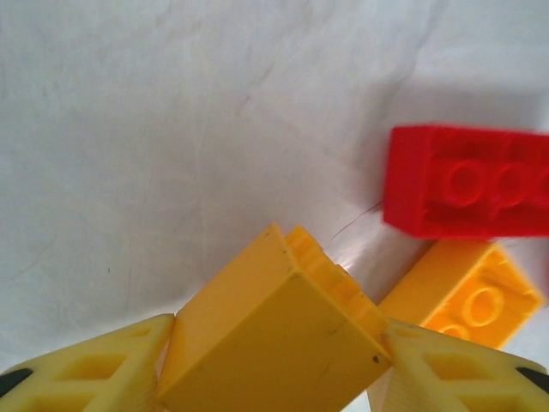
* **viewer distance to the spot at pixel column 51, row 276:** 9.7 centimetres
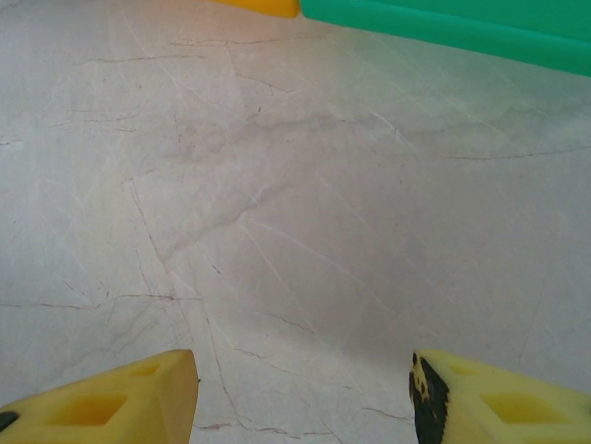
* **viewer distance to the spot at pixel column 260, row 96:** 17.0 centimetres
